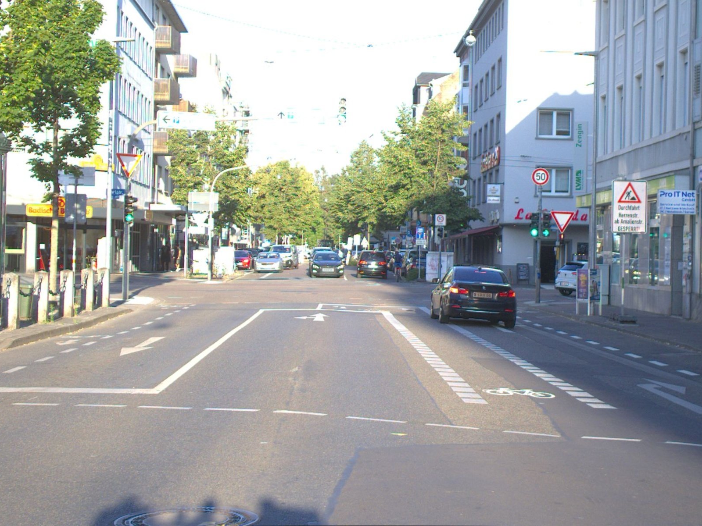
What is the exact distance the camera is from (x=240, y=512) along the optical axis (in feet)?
28.3

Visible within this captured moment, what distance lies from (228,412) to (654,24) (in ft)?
111

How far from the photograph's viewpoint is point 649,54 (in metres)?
45.9

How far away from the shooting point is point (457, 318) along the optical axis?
3533cm

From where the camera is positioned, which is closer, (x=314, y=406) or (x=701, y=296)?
(x=314, y=406)

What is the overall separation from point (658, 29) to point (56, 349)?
2623 cm

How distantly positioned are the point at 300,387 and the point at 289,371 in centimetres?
219

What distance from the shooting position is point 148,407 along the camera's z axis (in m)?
14.3

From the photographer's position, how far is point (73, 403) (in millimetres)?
14736

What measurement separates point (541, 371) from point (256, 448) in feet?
33.9

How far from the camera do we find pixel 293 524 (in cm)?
825

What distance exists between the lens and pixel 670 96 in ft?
141

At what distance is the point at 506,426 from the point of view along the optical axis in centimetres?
1355

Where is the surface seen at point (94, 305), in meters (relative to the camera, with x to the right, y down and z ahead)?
(-6.22, 1.02, 36.51)

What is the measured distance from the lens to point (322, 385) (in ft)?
54.5

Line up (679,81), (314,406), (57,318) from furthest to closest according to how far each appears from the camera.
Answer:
(679,81) > (57,318) > (314,406)

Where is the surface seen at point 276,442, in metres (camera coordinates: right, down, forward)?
(-0.57, 1.38, 11.59)

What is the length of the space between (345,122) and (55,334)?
71.6ft

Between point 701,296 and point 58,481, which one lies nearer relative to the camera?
point 58,481

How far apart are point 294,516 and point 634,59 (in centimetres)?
4150

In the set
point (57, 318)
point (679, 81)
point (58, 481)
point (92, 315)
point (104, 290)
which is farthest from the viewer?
point (679, 81)

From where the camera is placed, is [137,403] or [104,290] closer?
[137,403]

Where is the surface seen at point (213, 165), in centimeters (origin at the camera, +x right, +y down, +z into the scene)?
(-721, -509, 7860)
